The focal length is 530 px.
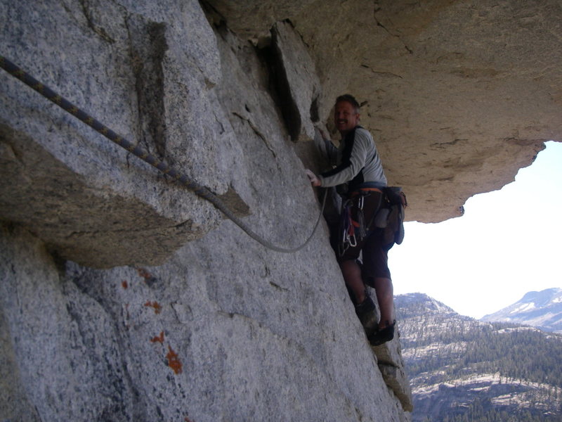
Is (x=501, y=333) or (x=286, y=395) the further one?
(x=501, y=333)

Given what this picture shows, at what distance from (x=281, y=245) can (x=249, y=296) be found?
632mm

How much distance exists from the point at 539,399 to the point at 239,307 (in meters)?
35.3

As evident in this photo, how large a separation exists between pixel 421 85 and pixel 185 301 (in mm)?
4208

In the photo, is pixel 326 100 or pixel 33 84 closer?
pixel 33 84

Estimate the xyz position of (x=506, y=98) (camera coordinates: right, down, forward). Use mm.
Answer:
(2590, -1289, 6043)

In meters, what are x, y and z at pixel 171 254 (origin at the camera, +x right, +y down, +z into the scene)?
(-0.48, 0.19, 2.30)

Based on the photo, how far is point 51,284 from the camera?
2025 mm

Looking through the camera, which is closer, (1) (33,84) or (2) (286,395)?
(1) (33,84)

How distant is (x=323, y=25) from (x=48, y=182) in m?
3.47

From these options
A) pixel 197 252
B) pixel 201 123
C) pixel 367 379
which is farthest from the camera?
pixel 367 379

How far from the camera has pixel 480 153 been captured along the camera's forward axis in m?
7.34

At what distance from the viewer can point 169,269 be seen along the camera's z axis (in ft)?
8.44

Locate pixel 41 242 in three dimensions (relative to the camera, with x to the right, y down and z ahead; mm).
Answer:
(-923, 120, 2021)

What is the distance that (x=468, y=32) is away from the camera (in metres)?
4.93

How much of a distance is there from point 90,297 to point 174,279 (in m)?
0.48

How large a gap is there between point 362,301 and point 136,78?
10.6ft

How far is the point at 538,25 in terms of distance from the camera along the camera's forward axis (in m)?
4.79

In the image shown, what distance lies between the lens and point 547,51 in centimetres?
518

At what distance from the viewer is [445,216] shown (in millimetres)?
9750

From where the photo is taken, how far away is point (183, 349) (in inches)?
97.1

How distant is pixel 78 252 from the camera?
82.9 inches

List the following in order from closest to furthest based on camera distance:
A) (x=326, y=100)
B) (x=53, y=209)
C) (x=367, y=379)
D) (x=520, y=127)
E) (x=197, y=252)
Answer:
(x=53, y=209) < (x=197, y=252) < (x=367, y=379) < (x=326, y=100) < (x=520, y=127)
